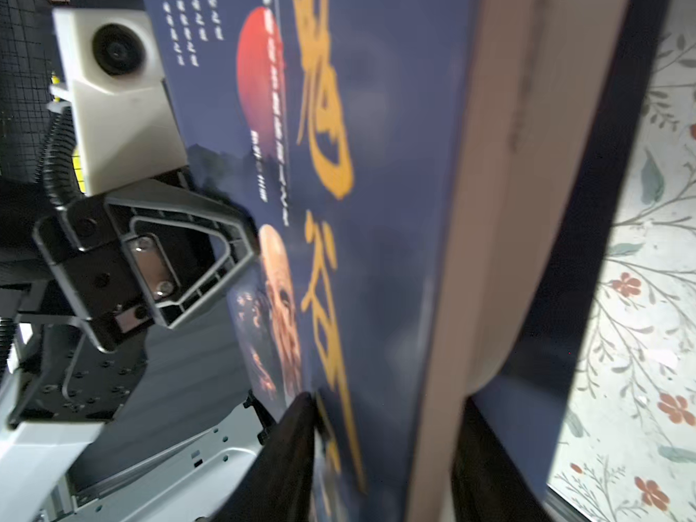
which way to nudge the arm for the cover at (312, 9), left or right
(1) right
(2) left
2
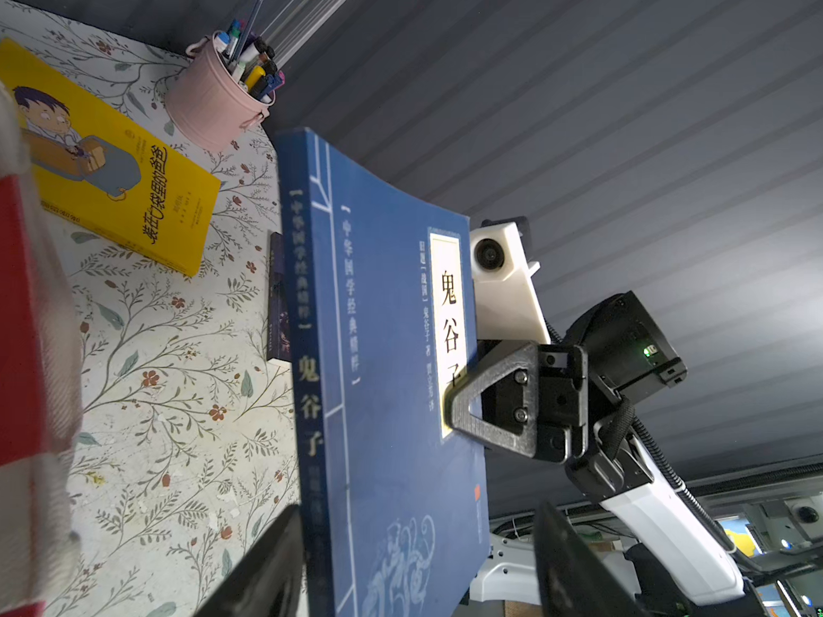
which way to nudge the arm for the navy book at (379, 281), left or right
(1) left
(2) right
1
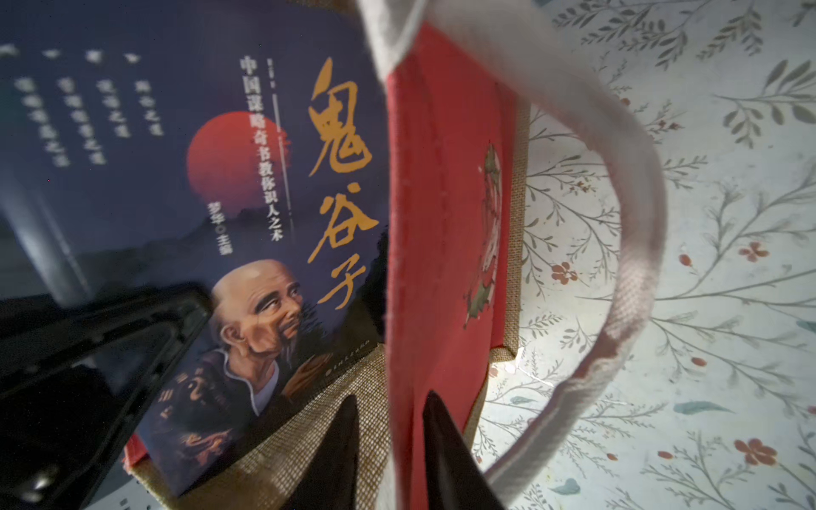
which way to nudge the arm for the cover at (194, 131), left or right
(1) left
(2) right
1
